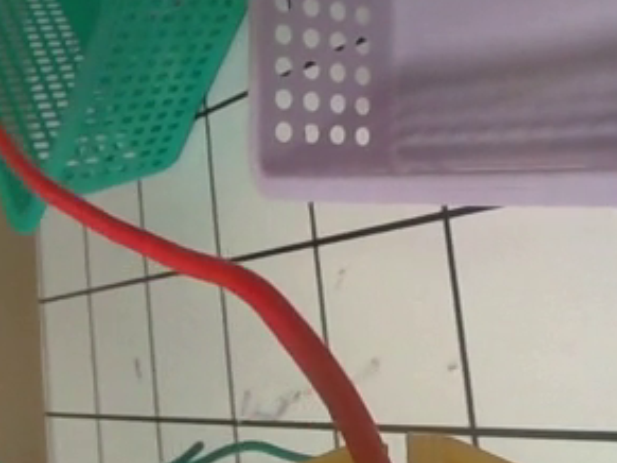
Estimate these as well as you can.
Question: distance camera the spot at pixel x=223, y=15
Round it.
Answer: I'd estimate 51 centimeters.

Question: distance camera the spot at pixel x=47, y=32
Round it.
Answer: I'd estimate 69 centimeters.

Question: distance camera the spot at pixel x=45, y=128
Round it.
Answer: I'd estimate 60 centimeters.

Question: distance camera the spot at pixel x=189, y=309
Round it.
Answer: I'd estimate 58 centimeters.

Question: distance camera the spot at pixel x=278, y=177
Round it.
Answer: I'd estimate 36 centimeters.

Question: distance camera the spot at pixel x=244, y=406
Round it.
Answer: I'd estimate 53 centimeters.

